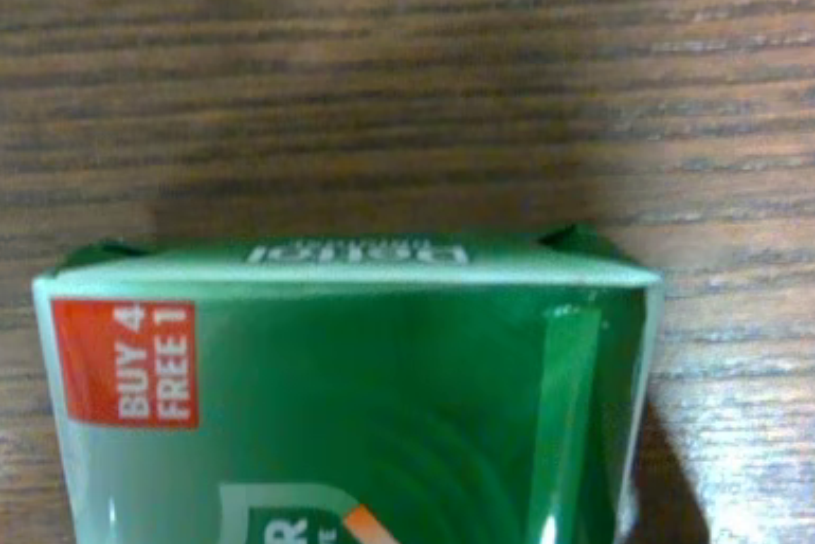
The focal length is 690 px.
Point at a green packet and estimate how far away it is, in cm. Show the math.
Position in the image: (348, 405)
Edges: (69, 493), (623, 473)
Size in the image = √((623 − 69)² + (493 − 473)²) = 554 px
Physical size ≈ 5.3 cm
Depth = focal length × physical size / size in the image = 690 × 5.3 / 554 = 6.6 cm
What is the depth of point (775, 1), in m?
0.076
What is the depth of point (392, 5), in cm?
7.7
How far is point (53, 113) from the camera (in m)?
0.080
